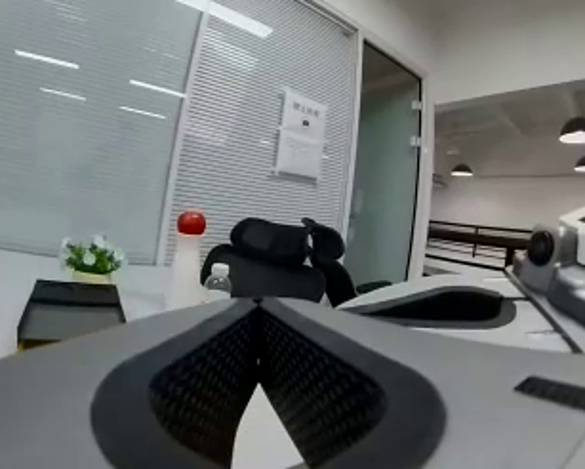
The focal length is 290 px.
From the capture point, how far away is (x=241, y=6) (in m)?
1.191

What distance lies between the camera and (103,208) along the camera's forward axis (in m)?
1.044

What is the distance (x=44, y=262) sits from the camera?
0.868 metres

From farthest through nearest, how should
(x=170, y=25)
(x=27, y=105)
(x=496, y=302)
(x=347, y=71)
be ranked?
(x=347, y=71)
(x=170, y=25)
(x=27, y=105)
(x=496, y=302)

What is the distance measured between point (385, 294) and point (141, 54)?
1340mm

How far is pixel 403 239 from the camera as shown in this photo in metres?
2.461

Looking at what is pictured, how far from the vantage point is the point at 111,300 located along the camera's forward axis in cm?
61.3

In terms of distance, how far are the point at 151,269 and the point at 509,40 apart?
9.943 ft

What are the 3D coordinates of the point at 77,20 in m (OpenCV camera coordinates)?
(-0.907, -0.850, 0.776)

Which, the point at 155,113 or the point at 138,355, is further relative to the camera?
the point at 155,113

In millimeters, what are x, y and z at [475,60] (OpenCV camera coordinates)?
(1667, -1406, 2019)

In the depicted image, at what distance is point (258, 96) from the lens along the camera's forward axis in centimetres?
135.7

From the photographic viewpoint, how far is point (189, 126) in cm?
118.5

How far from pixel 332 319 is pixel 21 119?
1325mm

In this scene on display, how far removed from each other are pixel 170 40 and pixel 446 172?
4497 mm

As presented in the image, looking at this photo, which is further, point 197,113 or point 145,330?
point 197,113

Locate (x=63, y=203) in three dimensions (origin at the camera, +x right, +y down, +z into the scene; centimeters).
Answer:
(-90.3, -7.7, 94.5)

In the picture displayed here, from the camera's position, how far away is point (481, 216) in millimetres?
4062

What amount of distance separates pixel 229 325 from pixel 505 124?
15.540ft

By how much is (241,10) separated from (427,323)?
5.402 ft

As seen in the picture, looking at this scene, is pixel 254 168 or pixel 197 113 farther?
pixel 254 168

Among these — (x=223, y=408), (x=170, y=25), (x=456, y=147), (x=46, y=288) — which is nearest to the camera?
(x=223, y=408)

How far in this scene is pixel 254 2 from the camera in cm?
122.9
